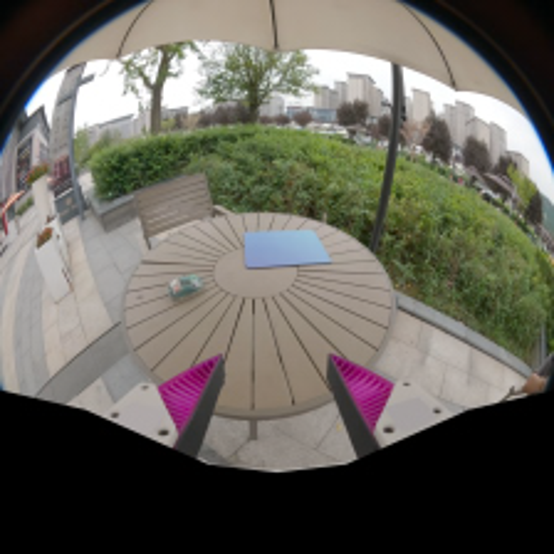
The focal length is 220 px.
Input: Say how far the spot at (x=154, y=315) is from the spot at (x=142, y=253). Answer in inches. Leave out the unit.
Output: 76.9
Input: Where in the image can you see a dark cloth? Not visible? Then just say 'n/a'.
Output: n/a
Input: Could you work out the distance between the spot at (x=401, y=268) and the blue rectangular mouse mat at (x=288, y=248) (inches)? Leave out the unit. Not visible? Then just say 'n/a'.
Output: 52.2
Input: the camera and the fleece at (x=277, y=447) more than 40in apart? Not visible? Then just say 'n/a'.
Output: n/a
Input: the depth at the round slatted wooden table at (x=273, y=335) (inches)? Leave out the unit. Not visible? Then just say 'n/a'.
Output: 17.6
